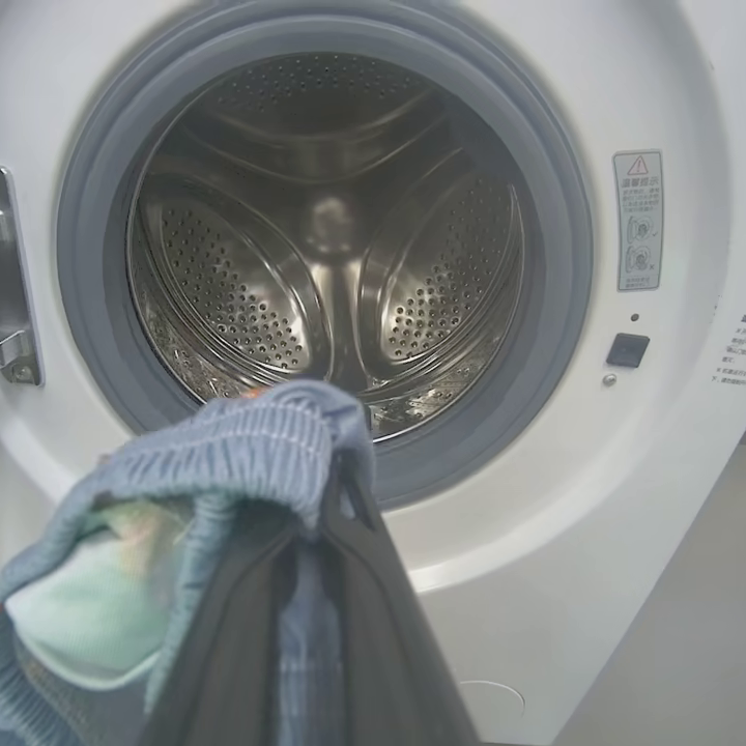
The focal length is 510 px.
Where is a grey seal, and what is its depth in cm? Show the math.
Location: (94, 258)
Endpoints: (71, 150), (587, 306)
Size in pixels = √((587 - 71)² + (306 - 150)²) = 539 px
True size ≈ 30.3 cm
Distance = focal length · true size / size in pixels = 510 · 30.3 / 539 = 28.7 cm
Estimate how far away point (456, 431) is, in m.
0.358
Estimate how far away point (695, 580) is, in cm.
73.8
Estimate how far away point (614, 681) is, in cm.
58.1
